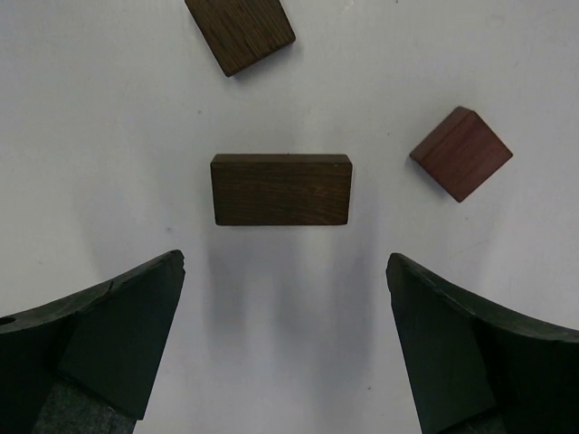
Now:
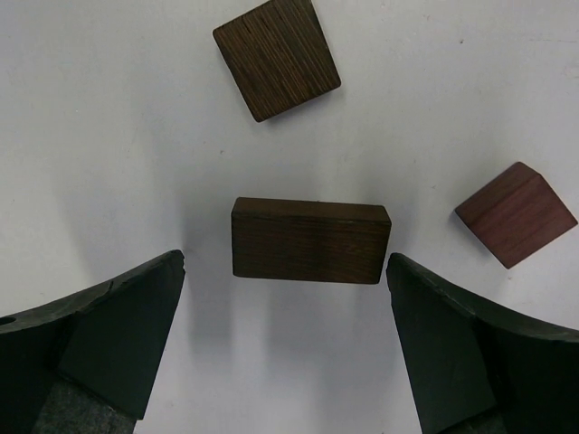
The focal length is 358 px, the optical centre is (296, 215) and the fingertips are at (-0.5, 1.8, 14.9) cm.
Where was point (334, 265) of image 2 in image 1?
[304, 208]
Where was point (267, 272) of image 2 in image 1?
[246, 219]
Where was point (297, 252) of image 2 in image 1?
[271, 197]
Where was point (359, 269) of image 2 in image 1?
[327, 210]
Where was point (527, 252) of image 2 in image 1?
[474, 185]
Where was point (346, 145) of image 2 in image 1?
[308, 99]
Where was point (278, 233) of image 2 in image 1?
[253, 180]
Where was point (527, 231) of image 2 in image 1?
[471, 164]
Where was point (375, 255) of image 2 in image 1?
[341, 195]
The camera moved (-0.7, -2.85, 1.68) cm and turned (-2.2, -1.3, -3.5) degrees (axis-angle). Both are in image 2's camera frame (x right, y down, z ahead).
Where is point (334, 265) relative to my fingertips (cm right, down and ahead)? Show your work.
In image 1: (304, 208)
Lens distortion: small
Without the rotation = (304, 208) rotated by (2.2, 1.3, 3.5) degrees = (313, 195)
Disparity in y = 195 - 265 = -70 px
Pixels from centre = 195 - 215 = -20 px
Depth = (focal length * move down - pixels from centre * move ahead) / disparity = (358 * (-2.85) - (-20) * 1.68) / (-70) = (-1020.3 - (-33.6)) / (-70) = -986.7 / (-70) = 14.1 cm
Right of the camera = (x - centre x) * depth / focal length = (334 - 296) * 14.1 / 358 = 1.5 cm
Down from the camera = (y - centre y) * depth / focal length = (265 - 215) * 14.1 / 358 = 2.0 cm
Offset = (right, down, depth) - fingertips = (1.5, 2.0, 14.1) - (-0.5, 1.8, 14.9) = (2.0, 0.2, -0.8) cm
If I closed now, would that point be between the fingertips? maybe
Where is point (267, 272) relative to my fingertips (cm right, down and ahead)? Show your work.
In image 1: (246, 219)
Lens distortion: small
Without the rotation = (246, 219) rotated by (2.2, 1.3, 3.5) degrees = (254, 202)
Disparity in y = 202 - 272 = -70 px
Pixels from centre = 202 - 215 = -13 px
Depth = (focal length * move down - pixels from centre * move ahead) / disparity = (358 * (-2.85) - (-13) * 1.68) / (-70) = (-1020.3 - (-21.84)) / (-70) = -998.46 / (-70) = 14.3 cm
Right of the camera = (x - centre x) * depth / focal length = (267 - 296) * 14.3 / 358 = -1.2 cm
Down from the camera = (y - centre y) * depth / focal length = (272 - 215) * 14.3 / 358 = 2.3 cm
Offset = (right, down, depth) - fingertips = (-1.2, 2.3, 14.3) - (-0.5, 1.8, 14.9) = (-0.7, 0.5, -0.6) cm
If I closed now, would that point be between the fingertips? yes
